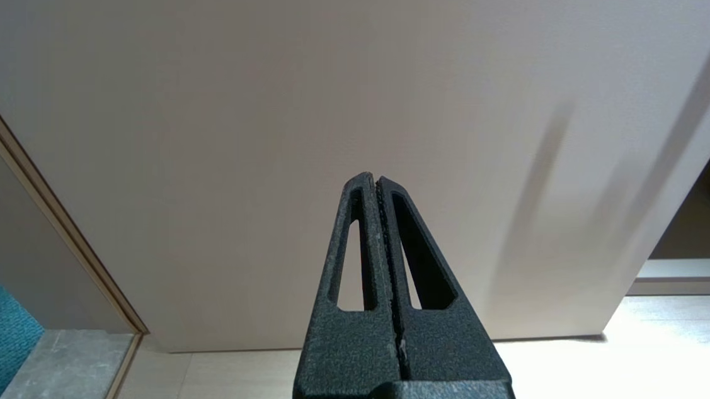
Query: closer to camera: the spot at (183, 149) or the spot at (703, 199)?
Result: the spot at (183, 149)
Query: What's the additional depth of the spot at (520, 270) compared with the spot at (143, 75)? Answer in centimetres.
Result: 22.5 cm
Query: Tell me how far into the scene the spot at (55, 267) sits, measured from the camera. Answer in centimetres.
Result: 77.8 cm
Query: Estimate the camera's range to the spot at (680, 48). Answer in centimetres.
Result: 47.2 cm
